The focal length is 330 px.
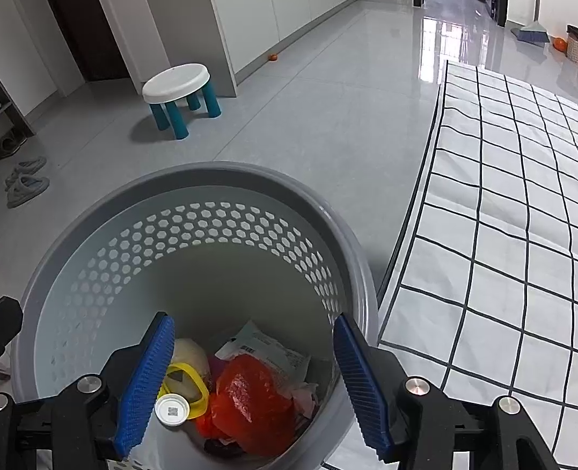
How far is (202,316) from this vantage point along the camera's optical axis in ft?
1.273

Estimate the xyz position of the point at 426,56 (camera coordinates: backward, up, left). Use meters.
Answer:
(-1.454, 0.937, -0.748)

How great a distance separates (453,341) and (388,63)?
1.560 meters

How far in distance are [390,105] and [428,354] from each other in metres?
1.169

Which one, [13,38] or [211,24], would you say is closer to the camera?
[211,24]

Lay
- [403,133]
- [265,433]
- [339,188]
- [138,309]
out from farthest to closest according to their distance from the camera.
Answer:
[403,133] → [339,188] → [138,309] → [265,433]

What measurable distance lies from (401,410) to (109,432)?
72mm

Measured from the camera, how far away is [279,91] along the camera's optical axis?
1.278 metres

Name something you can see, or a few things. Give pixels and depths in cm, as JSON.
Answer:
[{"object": "basket", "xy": [90, 232], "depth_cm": 25.3}]

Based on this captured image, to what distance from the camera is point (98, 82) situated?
5.955 feet

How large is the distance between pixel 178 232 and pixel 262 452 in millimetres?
242

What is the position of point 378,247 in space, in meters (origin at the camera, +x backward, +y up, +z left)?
(-0.774, -0.029, -0.214)

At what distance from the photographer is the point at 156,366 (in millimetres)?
94

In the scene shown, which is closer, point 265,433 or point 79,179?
point 265,433

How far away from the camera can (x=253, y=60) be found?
1.360 metres

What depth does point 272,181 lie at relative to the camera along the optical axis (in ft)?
0.792

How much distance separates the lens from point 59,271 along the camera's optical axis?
232 mm

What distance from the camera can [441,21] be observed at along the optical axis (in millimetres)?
1900
